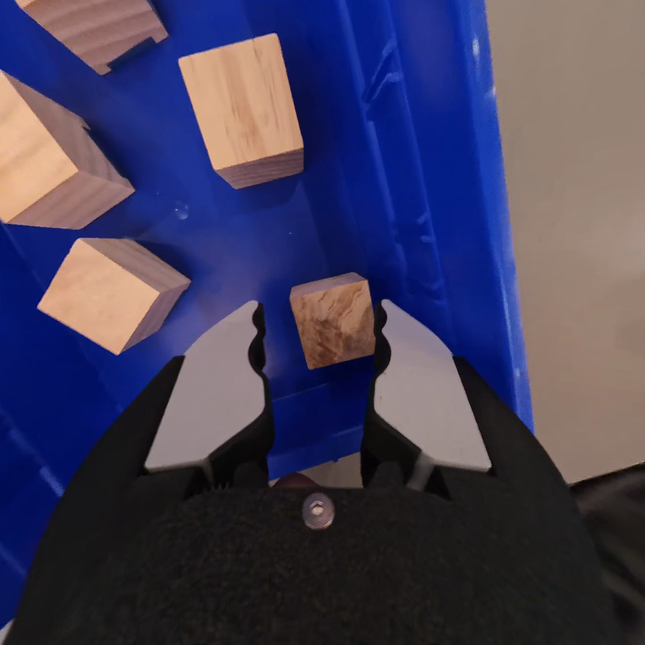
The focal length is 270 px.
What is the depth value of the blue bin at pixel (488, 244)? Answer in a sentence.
Relative to the camera, the blue bin at pixel (488, 244) sits at a depth of 0.068 m.

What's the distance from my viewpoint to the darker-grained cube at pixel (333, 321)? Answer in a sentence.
The scene depth at the darker-grained cube at pixel (333, 321) is 0.135 m.

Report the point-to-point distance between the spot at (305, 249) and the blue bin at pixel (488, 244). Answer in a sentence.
From the spot at (305, 249) to the blue bin at pixel (488, 244) it is 0.109 m.

